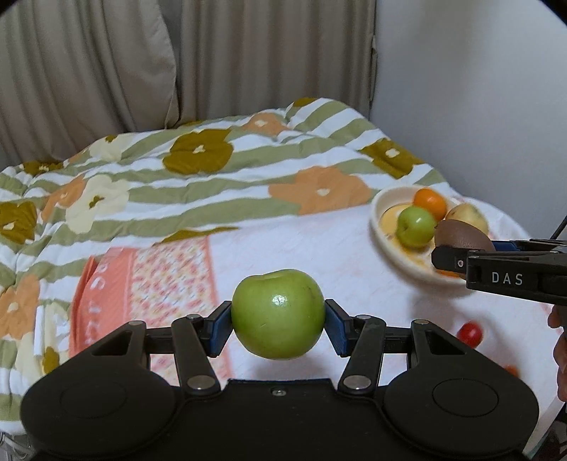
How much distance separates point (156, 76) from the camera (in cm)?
82.4

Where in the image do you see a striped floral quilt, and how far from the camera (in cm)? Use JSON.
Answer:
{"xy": [213, 170], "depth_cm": 80.7}

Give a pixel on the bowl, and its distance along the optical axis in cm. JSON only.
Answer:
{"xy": [381, 209], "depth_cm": 36.6}

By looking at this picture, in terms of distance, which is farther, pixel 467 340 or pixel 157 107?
pixel 157 107

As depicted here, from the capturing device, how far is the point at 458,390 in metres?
0.05

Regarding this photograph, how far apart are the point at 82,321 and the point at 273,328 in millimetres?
251

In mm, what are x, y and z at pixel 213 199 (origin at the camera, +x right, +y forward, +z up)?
(-176, 693, 128)

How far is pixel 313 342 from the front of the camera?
5.00 inches

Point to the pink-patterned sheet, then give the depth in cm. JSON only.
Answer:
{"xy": [284, 248], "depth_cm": 33.6}

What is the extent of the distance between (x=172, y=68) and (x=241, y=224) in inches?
29.75

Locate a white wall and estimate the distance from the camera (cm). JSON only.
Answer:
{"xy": [478, 89], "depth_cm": 62.0}

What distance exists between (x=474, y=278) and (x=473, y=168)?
980 mm

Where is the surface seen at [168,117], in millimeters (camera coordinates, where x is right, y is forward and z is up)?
(-484, 984, 562)

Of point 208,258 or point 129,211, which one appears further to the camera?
point 129,211

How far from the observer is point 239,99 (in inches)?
45.74

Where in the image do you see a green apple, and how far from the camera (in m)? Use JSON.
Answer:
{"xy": [278, 314], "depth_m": 0.120}

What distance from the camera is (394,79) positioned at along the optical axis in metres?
1.03

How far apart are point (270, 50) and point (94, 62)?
838 mm

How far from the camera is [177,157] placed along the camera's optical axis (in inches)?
33.31

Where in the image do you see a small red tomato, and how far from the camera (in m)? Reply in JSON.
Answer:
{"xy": [470, 333], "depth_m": 0.219}

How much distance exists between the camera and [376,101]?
123.6cm

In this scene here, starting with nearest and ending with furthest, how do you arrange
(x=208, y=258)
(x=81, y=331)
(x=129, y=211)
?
(x=81, y=331) < (x=208, y=258) < (x=129, y=211)

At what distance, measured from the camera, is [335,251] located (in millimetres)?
332
